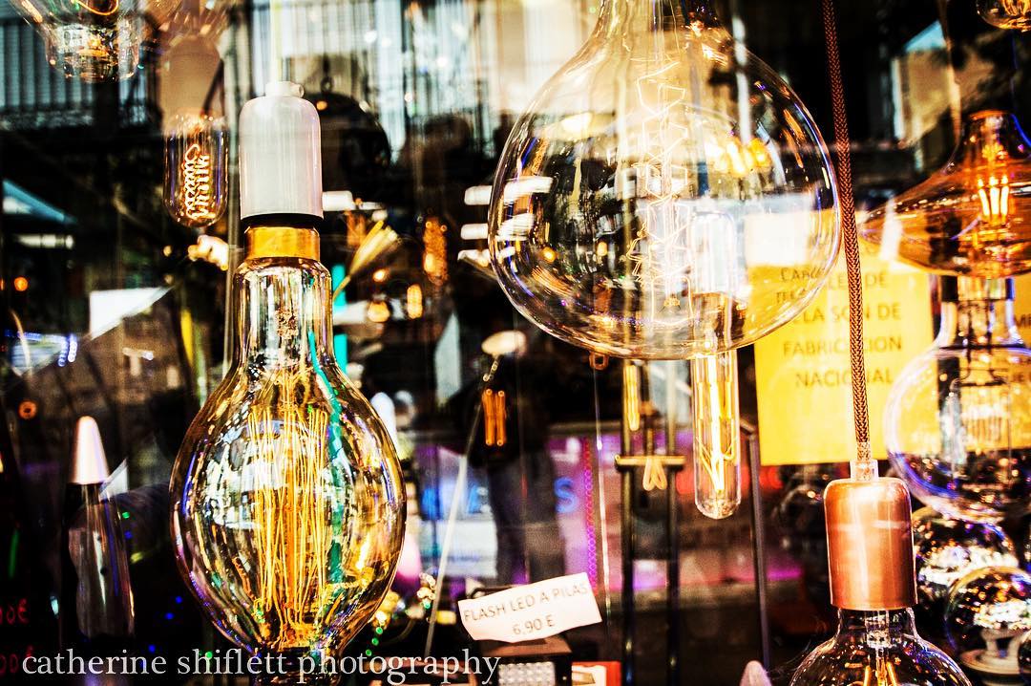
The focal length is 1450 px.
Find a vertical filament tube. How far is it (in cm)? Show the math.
Location: (716, 436)
Opposite edges: (713, 354), (718, 518)
Apparent span = √((718 − 713)² + (518 − 354)²) = 164 px
Real span ≈ 9.8 cm
Distance = focal length × real span / apparent span = 1450 × 9.8 / 164 = 86.6 cm
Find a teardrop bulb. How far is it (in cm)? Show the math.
Location: (286, 439)
Opposite edges: (279, 83), (291, 682)
Apparent span = √((291 − 279)² + (682 − 83)²) = 599 px
Real span ≈ 26.3 cm
Distance = focal length × real span / apparent span = 1450 × 26.3 / 599 = 63.7 cm
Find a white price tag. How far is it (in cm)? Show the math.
Location: (531, 610)
Opposite edges: (462, 622), (594, 599)
Apparent span = √((594 − 462)² + (622 − 599)²) = 134 px
Real span ≈ 8.3 cm
Distance = focal length × real span / apparent span = 1450 × 8.3 / 134 = 89.8 cm
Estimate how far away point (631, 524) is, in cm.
90.4
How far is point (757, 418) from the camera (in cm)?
91.4
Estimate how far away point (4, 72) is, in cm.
92.1
